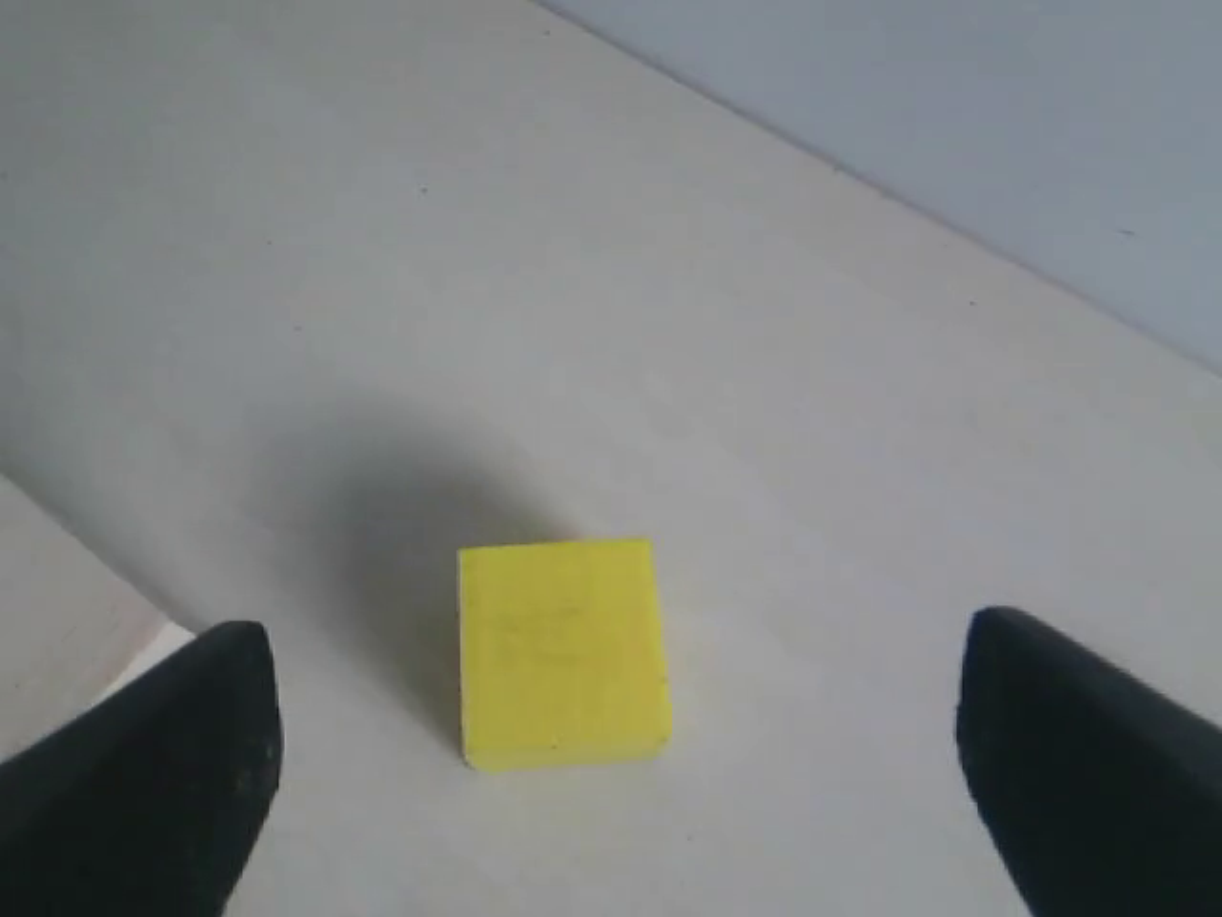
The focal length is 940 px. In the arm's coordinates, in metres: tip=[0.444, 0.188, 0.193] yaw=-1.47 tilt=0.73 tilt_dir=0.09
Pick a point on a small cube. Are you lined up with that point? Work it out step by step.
Small cube: pixel (562, 625)
Spot straight below the gripper: (591, 742)
Error right in the picture: about -0.010 m
Error up in the picture: about 0.032 m
Picture right, in the arm's axes = (cos(yaw), sin(yaw)) = (cos(-1.47), sin(-1.47)) = (0.101, -0.995)
Picture up, in the arm's axes = (-sin(yaw), cos(yaw)) = (0.995, 0.101)
Move = error right * picture right + error up * picture up = -0.010 * (0.101, -0.995) + 0.032 * (0.995, 0.101) = (0.031, 0.013) m
Goal = tip + move = (0.444, 0.188) + (0.031, 0.013) = (0.475, 0.201) m
Distance to move = sqrt(0.031^2 + 0.013^2) = 0.034 m
Lined up (within 0.02 m)? 0.034 >= 0.02, so no
